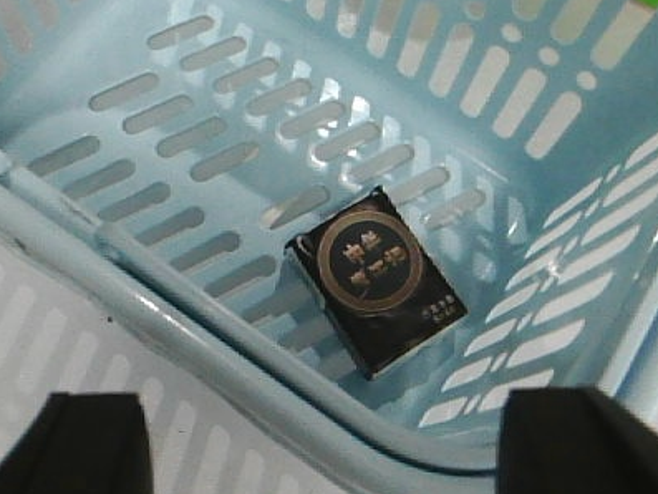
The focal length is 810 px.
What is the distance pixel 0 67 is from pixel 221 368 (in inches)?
10.05

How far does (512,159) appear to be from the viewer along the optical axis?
41.8cm

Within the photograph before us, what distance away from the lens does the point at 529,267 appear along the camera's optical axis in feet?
1.20

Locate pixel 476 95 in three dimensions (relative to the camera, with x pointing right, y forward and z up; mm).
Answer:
(72, 399, 74)

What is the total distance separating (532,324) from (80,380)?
20.9 centimetres

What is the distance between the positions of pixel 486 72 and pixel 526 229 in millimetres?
84

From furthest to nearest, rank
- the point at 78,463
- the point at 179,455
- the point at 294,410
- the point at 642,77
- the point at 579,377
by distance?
the point at 179,455 > the point at 642,77 > the point at 579,377 > the point at 294,410 > the point at 78,463

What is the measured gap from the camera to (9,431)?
0.37m

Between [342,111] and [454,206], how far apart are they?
78 mm

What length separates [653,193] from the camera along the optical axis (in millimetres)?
267

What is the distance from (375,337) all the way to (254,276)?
7.0cm

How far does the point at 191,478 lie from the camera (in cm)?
37.0

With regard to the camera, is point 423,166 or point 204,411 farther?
point 423,166

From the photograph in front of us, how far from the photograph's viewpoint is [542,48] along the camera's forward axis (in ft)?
1.15

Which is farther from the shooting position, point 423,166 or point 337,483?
point 423,166

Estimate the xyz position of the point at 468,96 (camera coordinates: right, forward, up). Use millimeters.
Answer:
(68, 403, 74)

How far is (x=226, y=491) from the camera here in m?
0.37

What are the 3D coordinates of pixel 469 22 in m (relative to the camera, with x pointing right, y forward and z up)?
(0.062, 0.364, 0.100)

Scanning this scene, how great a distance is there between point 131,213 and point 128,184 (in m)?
0.01

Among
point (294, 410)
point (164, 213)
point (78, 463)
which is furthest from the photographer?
point (164, 213)

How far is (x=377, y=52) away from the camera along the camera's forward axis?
416mm

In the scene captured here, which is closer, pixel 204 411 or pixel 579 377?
pixel 579 377

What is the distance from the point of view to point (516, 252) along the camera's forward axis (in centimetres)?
40.9
